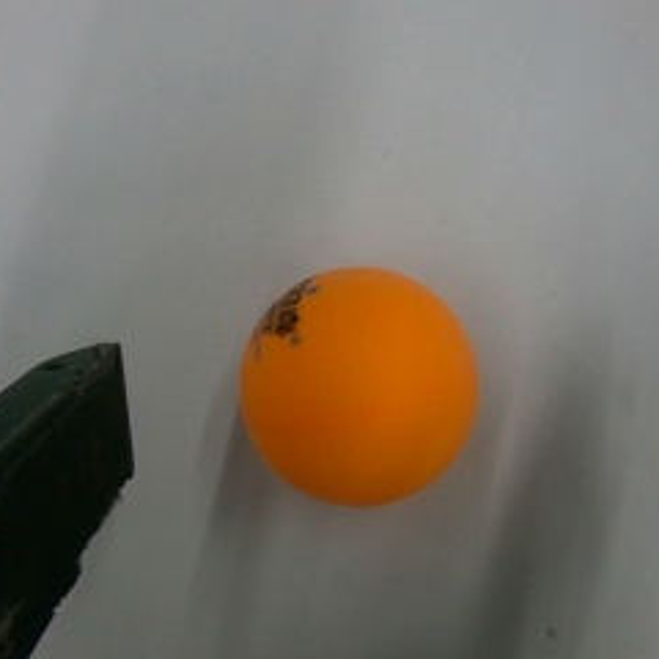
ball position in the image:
[358, 385]
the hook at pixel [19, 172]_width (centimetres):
no hook visible
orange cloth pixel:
orange cloth not found
